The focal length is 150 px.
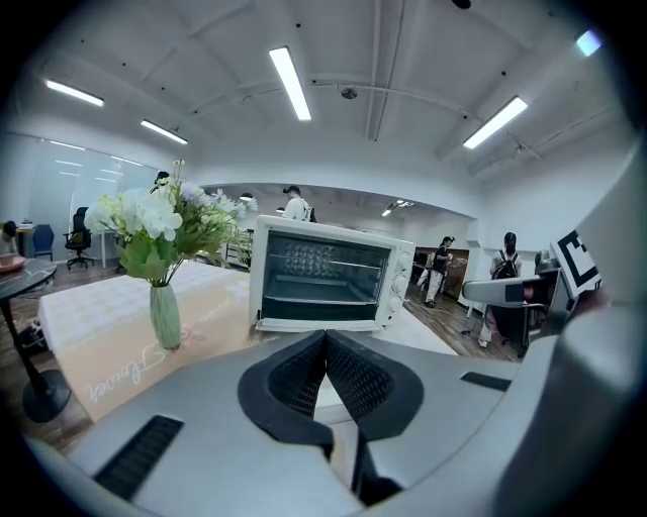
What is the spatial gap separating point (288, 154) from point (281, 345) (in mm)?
4091

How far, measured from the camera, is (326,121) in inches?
111.14

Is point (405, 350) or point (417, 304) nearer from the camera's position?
point (405, 350)

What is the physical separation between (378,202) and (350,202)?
0.945m

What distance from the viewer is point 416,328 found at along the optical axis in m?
0.475

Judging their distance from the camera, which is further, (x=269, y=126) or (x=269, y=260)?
(x=269, y=126)

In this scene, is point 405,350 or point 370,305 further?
point 370,305

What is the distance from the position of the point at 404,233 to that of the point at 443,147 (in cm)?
278.0

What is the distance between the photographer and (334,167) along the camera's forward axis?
10.427 ft

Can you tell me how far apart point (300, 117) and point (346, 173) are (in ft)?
5.086

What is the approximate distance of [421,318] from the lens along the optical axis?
238.5 cm

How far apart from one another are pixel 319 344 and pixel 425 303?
408.4cm

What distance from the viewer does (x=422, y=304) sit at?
3136mm

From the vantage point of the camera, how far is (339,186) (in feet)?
10.663

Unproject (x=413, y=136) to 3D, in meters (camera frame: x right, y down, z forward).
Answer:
(2.062, -2.779, 2.666)

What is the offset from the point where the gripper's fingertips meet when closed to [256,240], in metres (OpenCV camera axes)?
(-0.151, -0.089, 0.199)

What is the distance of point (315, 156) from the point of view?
10.375 ft

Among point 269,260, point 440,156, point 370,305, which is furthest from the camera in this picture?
point 440,156

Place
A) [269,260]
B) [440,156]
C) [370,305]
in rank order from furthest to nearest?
[440,156] → [370,305] → [269,260]

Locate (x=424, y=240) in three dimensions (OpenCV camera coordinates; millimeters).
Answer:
(3359, -567, 4599)

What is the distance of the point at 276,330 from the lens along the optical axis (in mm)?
327

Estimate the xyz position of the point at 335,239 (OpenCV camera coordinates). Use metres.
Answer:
(0.026, -0.041, 0.350)

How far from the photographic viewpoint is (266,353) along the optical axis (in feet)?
0.236

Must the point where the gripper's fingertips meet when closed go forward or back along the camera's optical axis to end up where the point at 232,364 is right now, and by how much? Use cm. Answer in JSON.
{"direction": "back", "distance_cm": 5.0}

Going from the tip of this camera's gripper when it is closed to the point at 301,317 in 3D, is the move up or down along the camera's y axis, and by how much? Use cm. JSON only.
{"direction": "down", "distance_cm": 10.0}

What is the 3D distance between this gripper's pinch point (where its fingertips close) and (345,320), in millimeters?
322

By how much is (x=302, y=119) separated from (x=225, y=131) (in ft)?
9.657
